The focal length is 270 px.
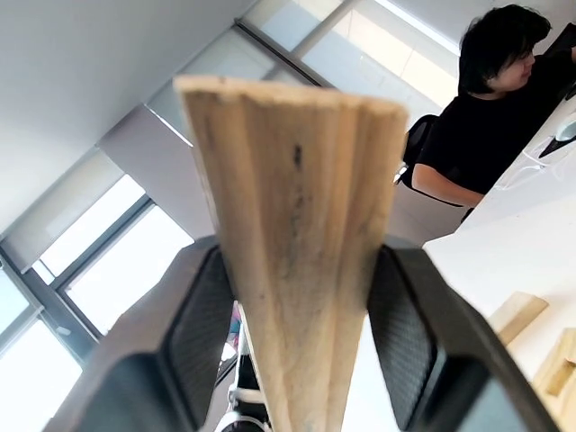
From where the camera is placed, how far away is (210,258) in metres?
0.073

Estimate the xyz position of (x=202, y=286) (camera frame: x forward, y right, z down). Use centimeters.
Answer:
(6.8, -2.2, 1.4)

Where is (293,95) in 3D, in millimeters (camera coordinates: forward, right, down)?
(57, 0, -28)

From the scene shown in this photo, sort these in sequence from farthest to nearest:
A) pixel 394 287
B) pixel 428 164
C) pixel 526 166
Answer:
pixel 428 164
pixel 526 166
pixel 394 287

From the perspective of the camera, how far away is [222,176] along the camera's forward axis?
64 millimetres

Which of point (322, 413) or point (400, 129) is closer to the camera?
point (400, 129)

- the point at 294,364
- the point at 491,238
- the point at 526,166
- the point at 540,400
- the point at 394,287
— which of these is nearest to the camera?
the point at 540,400

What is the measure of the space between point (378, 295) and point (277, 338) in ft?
0.120

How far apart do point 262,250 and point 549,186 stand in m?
0.710

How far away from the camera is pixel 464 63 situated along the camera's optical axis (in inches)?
37.00

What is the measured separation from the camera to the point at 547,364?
0.236 m

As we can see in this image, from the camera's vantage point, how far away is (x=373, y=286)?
81mm

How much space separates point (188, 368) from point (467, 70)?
123.0 centimetres

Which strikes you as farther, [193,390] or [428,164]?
[428,164]

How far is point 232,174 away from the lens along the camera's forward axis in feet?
0.209

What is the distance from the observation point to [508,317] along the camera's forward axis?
0.337 meters

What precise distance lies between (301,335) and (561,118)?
114.0 centimetres

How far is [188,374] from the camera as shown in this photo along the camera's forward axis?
63 millimetres

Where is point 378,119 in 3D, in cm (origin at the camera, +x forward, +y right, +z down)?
(6.1, 1.9, -2.4)

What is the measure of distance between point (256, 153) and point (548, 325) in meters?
0.397

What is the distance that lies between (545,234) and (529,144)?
0.640 m

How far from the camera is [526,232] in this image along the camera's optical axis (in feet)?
1.600

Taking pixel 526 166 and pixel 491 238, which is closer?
pixel 491 238
